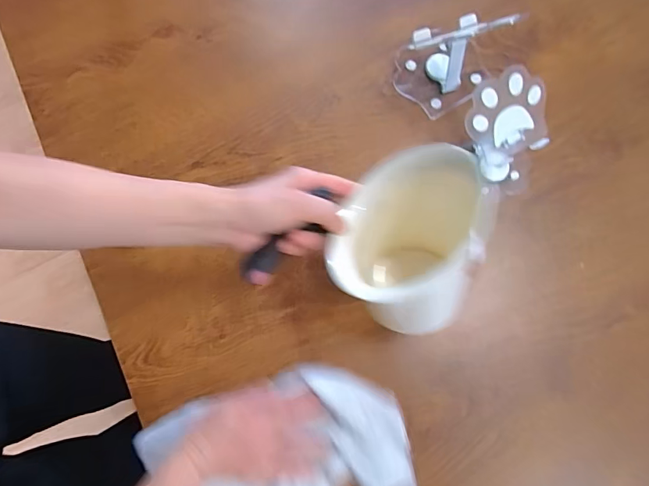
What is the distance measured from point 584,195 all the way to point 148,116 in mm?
622

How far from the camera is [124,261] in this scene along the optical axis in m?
0.54

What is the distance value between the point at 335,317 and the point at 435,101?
1.103ft

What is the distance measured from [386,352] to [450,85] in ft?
1.25

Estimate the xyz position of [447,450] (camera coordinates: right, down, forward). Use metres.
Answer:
(0.148, 0.250, 0.497)

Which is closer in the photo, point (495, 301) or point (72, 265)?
point (495, 301)

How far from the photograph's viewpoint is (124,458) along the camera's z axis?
65.4 centimetres

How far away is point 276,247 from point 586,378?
42.0 centimetres

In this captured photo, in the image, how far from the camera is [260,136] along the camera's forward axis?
595mm

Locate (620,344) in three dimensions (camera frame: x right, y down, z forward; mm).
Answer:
(369, 126, 515)

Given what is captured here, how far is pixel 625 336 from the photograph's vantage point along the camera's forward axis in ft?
1.70

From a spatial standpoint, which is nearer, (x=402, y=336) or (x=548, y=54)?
(x=402, y=336)

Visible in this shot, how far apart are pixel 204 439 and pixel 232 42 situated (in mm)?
557

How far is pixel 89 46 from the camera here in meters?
0.63

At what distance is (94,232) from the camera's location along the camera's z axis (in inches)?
13.75

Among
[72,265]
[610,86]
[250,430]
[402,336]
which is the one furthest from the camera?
[72,265]

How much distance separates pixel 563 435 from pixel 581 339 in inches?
4.66

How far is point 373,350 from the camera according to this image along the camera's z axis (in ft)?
1.73

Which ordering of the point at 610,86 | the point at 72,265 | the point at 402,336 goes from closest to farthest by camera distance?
the point at 402,336 < the point at 610,86 < the point at 72,265

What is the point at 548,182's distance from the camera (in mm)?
568

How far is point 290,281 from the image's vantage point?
542 mm

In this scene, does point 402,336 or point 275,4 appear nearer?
point 402,336

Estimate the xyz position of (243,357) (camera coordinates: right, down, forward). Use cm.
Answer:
(-10.3, 14.6, 52.4)
